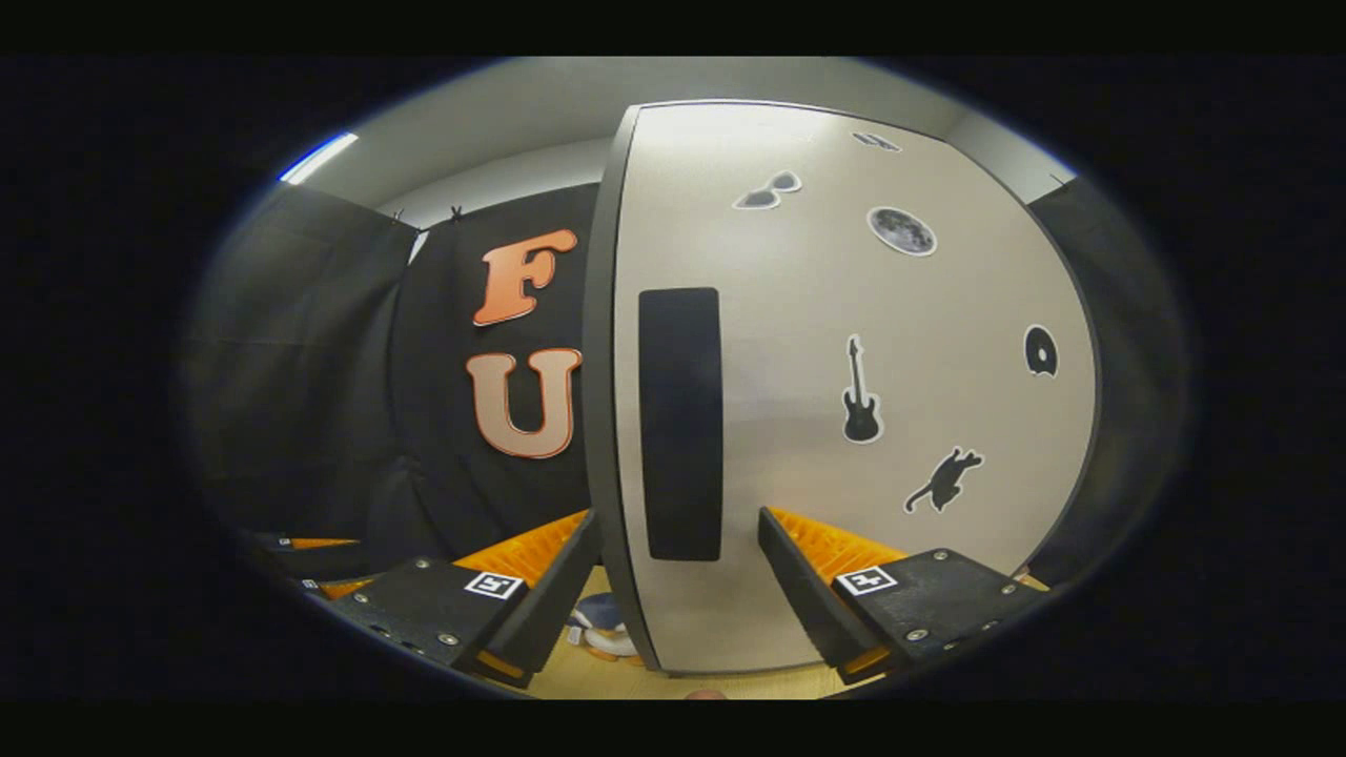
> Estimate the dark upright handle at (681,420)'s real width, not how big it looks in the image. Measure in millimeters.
approximately 34 mm
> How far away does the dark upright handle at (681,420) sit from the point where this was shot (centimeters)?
approximately 13.7 cm
